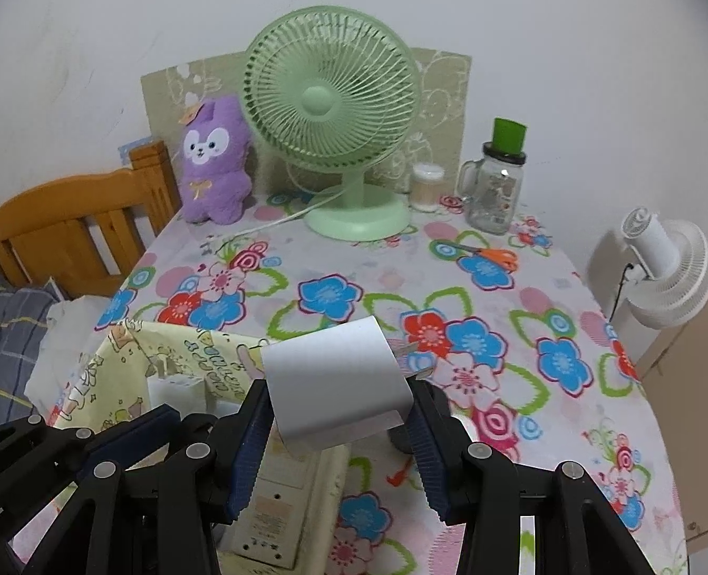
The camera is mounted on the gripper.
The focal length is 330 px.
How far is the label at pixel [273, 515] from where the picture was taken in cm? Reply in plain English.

I'd say 17.5 cm.

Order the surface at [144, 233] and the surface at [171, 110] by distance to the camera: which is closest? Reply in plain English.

The surface at [171, 110] is in front.

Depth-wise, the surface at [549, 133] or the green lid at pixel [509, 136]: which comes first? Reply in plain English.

The green lid at pixel [509, 136] is the nearer one.

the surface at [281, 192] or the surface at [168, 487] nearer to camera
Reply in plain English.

The surface at [168, 487] is closer.

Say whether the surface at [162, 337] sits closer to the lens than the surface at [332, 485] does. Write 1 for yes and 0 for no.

0

